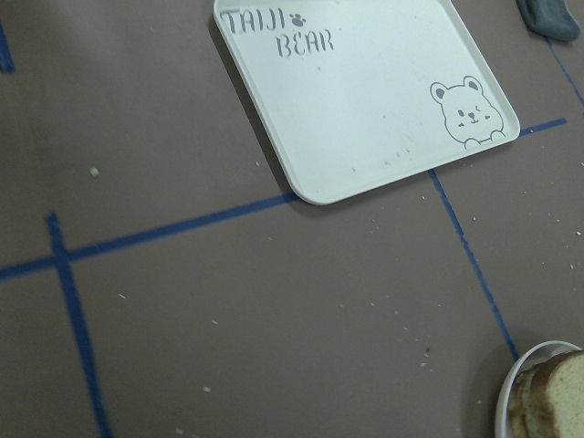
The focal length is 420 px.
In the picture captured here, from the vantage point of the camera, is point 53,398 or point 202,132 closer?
point 53,398

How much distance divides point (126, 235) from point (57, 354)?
100mm

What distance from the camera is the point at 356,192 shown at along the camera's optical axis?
0.448m

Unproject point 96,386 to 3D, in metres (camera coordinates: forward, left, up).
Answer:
(0.306, 0.142, -0.119)

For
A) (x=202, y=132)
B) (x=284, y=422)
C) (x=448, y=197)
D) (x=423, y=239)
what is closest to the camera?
(x=284, y=422)

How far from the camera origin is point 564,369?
1.347 feet

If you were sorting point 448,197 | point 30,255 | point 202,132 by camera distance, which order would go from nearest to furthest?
point 30,255, point 202,132, point 448,197

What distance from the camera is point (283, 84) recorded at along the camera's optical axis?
45.8cm

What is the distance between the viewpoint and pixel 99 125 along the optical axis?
14.46 inches

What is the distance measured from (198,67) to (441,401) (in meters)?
0.407

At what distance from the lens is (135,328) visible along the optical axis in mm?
328

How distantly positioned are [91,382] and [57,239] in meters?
0.111

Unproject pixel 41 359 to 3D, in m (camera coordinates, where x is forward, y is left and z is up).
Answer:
(0.299, 0.177, -0.098)

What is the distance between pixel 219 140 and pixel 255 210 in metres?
0.076

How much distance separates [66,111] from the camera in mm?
360

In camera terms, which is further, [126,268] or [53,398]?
[126,268]

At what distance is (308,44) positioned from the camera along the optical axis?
0.493 m

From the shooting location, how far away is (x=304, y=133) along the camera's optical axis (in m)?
0.447

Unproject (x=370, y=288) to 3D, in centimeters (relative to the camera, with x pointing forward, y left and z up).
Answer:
(42.1, -7.7, -6.7)

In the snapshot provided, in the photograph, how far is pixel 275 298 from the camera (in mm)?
379

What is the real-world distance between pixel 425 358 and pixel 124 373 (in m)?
0.279

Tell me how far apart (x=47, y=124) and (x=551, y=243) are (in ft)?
1.923

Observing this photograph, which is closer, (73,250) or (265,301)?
(73,250)
